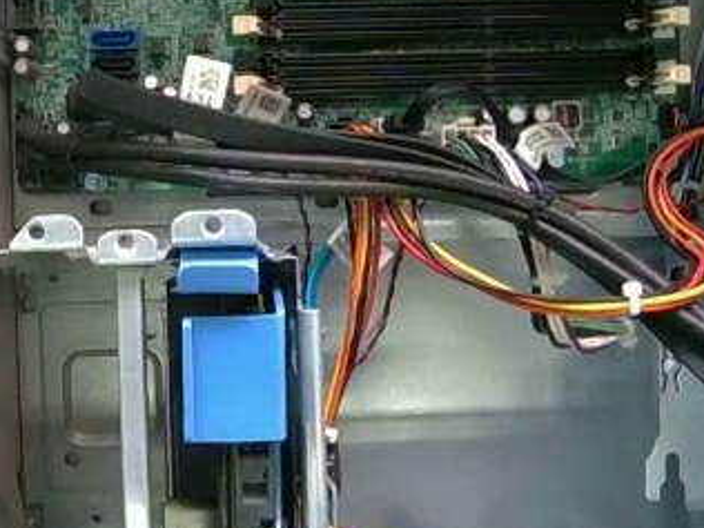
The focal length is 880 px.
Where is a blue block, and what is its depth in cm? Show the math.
Pixel: (235, 353)
Edges: (233, 318), (235, 443)
Size in the image = sqrt((235 - 233)**2 + (443 - 318)**2) = 125 px
True size ~ 2.6 cm
Depth = focal length * true size / size in the image = 880 * 2.6 / 125 = 18.3 cm
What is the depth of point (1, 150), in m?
0.31
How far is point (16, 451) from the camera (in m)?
0.32
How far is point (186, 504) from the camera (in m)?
0.19
